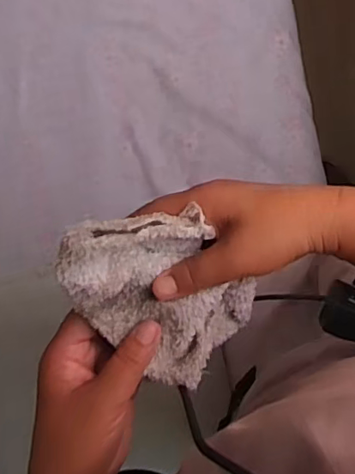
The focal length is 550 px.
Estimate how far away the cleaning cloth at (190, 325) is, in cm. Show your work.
Edge pixels: (63, 236), (204, 371)
Actual size ≈ 12.0 cm
Size in pixels = √((204 - 63)² + (371 - 236)²) = 195 px
Distance = focal length × actual size / size in pixels = 550 × 12.0 / 195 = 33.8 cm
